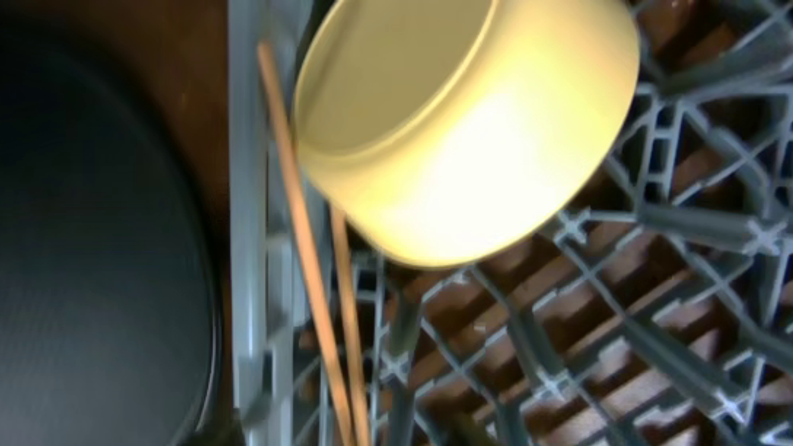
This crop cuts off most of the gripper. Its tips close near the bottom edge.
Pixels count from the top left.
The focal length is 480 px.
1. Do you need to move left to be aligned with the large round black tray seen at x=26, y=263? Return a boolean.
True
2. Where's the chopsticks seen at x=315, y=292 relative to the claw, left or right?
left
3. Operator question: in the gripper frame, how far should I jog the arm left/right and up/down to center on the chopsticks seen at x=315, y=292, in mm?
12 to the left, then 27 down
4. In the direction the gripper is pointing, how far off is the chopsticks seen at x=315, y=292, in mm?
111
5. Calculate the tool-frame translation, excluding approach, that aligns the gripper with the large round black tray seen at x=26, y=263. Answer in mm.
212 to the left, then 61 down
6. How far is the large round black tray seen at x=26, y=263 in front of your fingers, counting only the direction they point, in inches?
8.4
